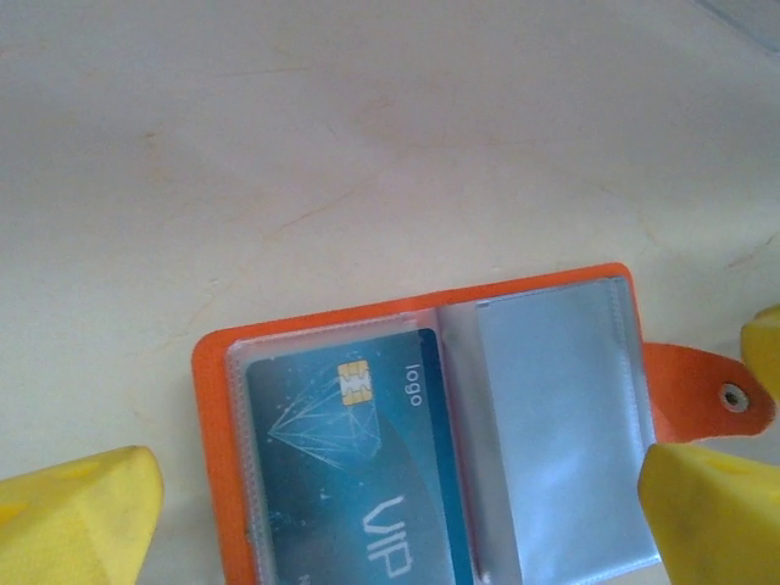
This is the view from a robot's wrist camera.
- By how much, and which way, is the teal credit card located at 347,462 off to the side of the gripper? No need to be exact.
- 11 mm to the left
- Give the along-axis distance from the fingertip plane to the teal credit card located at 347,462. No need to be exact.
- 13 mm
